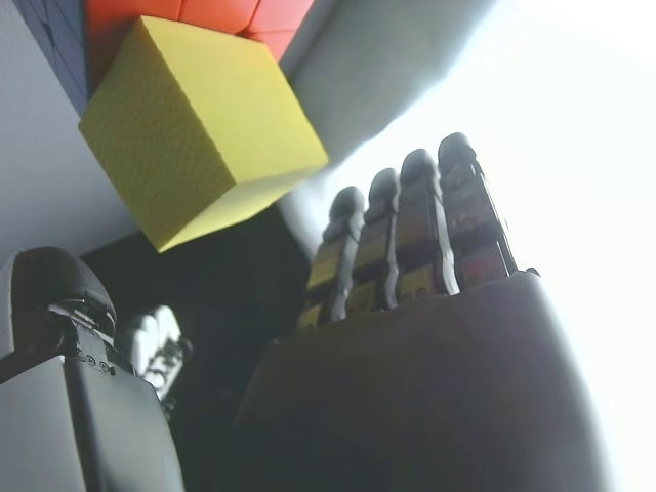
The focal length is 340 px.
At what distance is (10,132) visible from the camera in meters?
0.251

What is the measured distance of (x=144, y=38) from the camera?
0.112 meters

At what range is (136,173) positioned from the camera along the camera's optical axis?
0.135m

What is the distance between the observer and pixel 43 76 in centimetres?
22.2

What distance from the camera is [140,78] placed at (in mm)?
118

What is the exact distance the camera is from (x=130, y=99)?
124 millimetres

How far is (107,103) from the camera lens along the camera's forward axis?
5.14 inches

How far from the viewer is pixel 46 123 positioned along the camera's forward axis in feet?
0.866

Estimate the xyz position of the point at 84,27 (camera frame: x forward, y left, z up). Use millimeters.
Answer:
(104, 85, 75)

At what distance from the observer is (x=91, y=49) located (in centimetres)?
11.4
